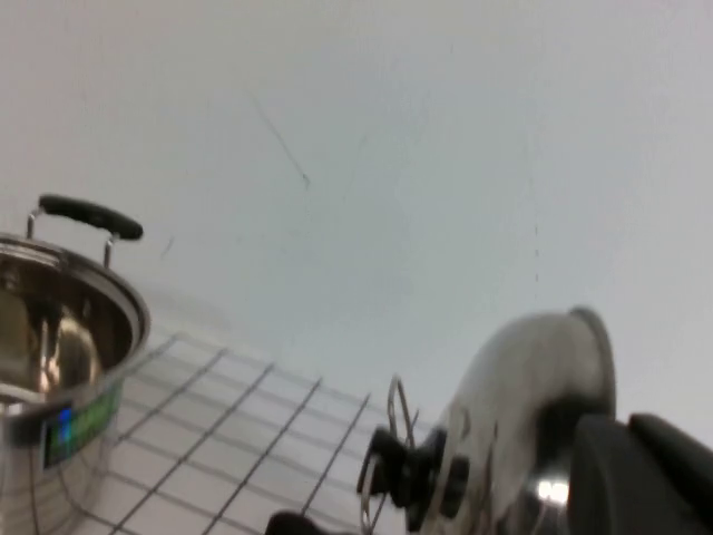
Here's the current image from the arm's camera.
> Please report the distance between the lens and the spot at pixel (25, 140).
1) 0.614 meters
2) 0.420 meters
1
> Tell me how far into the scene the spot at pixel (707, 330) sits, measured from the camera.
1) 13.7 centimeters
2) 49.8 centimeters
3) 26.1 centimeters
2
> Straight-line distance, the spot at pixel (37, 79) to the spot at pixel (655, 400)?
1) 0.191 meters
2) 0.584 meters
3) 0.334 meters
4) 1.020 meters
2
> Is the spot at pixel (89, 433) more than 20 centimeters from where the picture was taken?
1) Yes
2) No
1
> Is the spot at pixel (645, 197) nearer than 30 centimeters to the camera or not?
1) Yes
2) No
2
